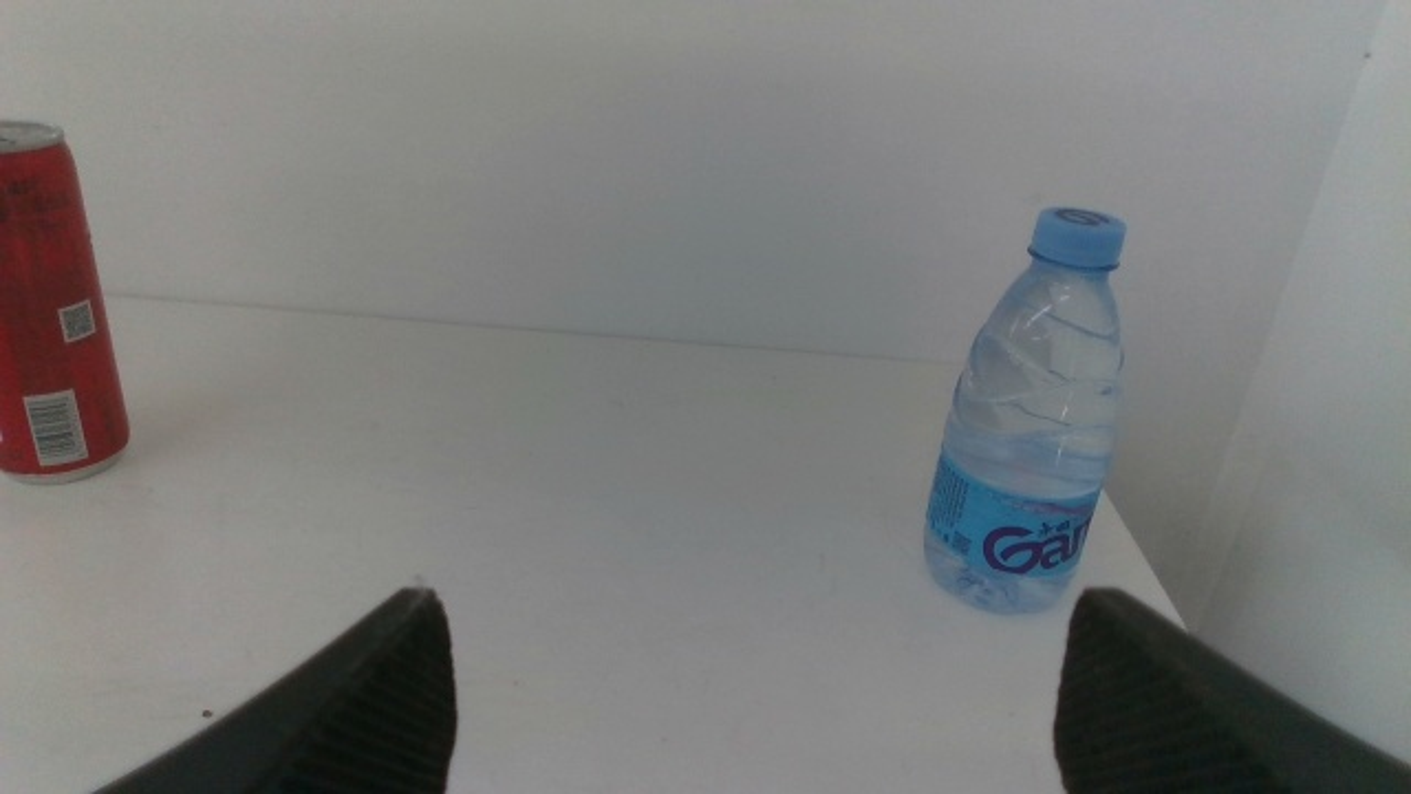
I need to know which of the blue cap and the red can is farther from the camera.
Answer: red can
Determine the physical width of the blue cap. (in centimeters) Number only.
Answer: 2.9
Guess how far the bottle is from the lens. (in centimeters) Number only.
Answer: 37.6
